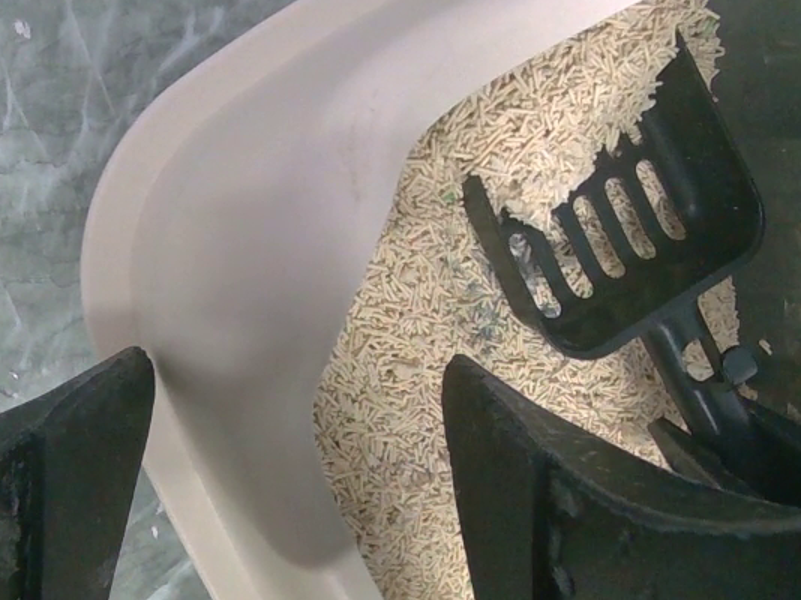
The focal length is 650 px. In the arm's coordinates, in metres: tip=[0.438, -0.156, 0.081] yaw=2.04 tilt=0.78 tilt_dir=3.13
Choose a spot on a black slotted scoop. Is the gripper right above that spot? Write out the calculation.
Black slotted scoop: at (639, 305)
Going straight down, the gripper lands at: (213, 291)
Offset right in the picture ≈ 0.146 m
Offset up in the picture ≈ -0.008 m
Picture right, in the arm's axes = (cos(yaw), sin(yaw)) = (cos(2.04), sin(2.04)) = (-0.452, 0.892)
Picture up, in the arm's axes = (-sin(yaw), cos(yaw)) = (-0.892, -0.452)
Move = offset right × picture right + offset up × picture up = 0.146 × (-0.452, 0.892) + (-0.008) × (-0.892, -0.452) = (-0.059, 0.134) m
New position = tip + move = (0.438, -0.156) + (-0.059, 0.134) = (0.379, -0.022) m
Distance to move = √((-0.059)² + 0.134²) = 0.146 m
Lined up (within 0.02 m)? 0.146 ≥ 0.02, so no
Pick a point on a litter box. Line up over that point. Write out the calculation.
Litter box: at (362, 57)
Going straight down, the gripper lands at: (213, 291)
Offset right in the picture ≈ 0.008 m
Offset up in the picture ≈ 0.064 m
Picture right, in the arm's axes = (cos(yaw), sin(yaw)) = (cos(2.04), sin(2.04)) = (-0.452, 0.892)
Picture up, in the arm's axes = (-sin(yaw), cos(yaw)) = (-0.892, -0.452)
Move = offset right × picture right + offset up × picture up = 0.008 × (-0.452, 0.892) + 0.064 × (-0.892, -0.452) = (-0.061, -0.022) m
New position = tip + move = (0.438, -0.156) + (-0.061, -0.022) = (0.377, -0.178) m
Distance to move = √((-0.061)² + (-0.022)²) = 0.065 m
Lined up already (within 0.02 m)? 0.065 ≥ 0.02, so no
